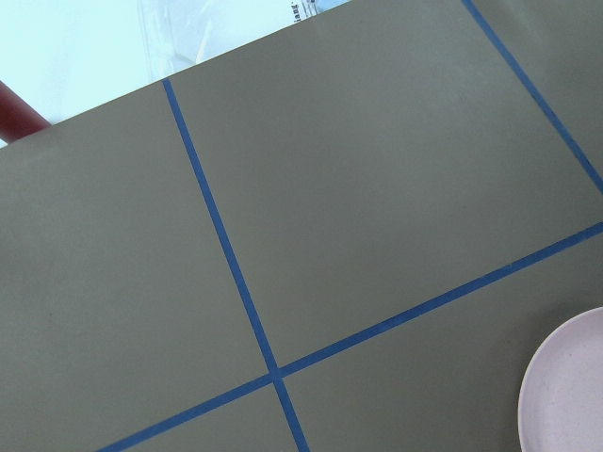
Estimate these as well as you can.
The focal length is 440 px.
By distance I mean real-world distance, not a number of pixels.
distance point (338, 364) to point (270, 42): 41.7 cm
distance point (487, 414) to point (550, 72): 40.4 cm
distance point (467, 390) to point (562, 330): 10.7 cm
